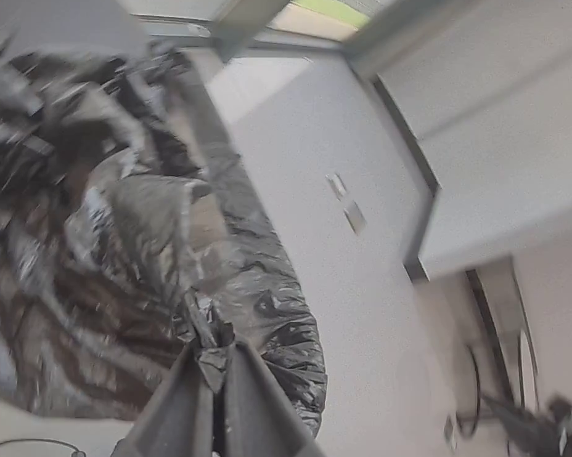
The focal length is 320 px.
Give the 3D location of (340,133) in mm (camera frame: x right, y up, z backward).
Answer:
(297, 484, -1650)

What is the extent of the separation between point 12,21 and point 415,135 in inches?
107.47

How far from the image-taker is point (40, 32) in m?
0.20

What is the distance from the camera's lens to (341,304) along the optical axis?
1210 mm

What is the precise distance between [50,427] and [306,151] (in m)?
1.24

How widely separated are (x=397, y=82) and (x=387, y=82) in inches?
3.31

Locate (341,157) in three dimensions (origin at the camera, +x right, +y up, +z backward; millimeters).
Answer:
(276, 336, -1562)

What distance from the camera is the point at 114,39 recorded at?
26.5cm

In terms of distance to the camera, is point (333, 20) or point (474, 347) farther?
point (474, 347)

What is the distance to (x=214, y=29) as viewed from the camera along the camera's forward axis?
102.3 cm

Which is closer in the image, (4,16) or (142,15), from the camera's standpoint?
(4,16)

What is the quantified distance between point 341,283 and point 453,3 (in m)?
1.93

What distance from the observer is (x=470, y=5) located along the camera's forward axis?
1681mm

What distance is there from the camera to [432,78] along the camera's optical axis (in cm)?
224.4

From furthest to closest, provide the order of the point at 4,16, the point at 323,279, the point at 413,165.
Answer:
1. the point at 413,165
2. the point at 323,279
3. the point at 4,16

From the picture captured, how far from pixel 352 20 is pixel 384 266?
1.52m

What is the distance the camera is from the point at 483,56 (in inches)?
78.46

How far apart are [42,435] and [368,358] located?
3.628 feet

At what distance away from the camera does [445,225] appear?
1.92m

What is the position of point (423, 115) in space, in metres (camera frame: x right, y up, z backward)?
(1.118, 0.845, -2.410)

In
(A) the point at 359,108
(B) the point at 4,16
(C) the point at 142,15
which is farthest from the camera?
(A) the point at 359,108

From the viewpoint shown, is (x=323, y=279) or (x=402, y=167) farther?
(x=402, y=167)

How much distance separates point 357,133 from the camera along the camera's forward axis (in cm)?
183.4
